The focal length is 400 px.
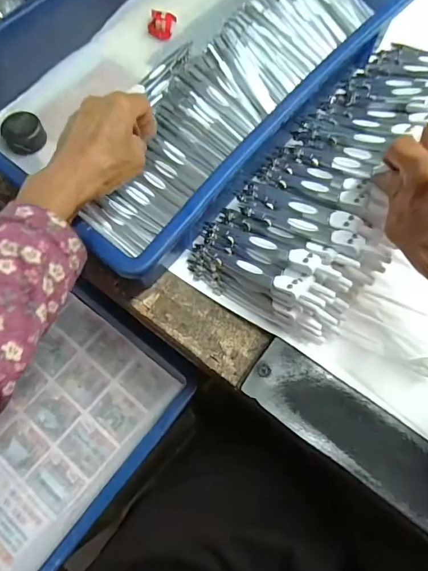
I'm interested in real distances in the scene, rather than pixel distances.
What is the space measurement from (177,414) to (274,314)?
0.173m

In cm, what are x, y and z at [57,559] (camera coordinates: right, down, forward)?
(-14.6, 25.5, 37.3)

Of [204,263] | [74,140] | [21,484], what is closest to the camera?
[74,140]

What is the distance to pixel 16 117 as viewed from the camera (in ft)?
1.323

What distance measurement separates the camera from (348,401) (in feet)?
1.028

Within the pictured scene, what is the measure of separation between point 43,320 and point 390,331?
0.861 ft

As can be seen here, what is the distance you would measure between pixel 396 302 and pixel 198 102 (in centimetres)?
25.8

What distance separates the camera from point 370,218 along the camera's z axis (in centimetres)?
31.4

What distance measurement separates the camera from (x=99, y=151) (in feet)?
0.910

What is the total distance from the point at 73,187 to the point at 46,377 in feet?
1.049

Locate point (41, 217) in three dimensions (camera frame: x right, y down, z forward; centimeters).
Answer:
(-10.6, -4.2, 24.7)

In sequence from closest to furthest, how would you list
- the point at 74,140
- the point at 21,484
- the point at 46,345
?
the point at 74,140 → the point at 21,484 → the point at 46,345

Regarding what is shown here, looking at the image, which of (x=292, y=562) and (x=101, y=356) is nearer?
(x=292, y=562)

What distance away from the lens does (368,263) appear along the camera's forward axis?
1.055 ft

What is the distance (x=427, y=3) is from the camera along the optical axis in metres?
0.519

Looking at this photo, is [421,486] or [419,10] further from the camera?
[419,10]

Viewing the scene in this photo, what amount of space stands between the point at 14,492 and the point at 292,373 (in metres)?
0.358

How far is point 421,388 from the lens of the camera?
12.39 inches

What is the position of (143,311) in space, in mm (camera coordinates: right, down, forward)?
(-61, 22, 352)

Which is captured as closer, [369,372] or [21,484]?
[369,372]

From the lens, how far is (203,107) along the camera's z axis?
38.8cm

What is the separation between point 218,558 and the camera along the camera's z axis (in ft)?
1.171

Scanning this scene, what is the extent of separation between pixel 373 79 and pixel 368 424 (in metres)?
0.337
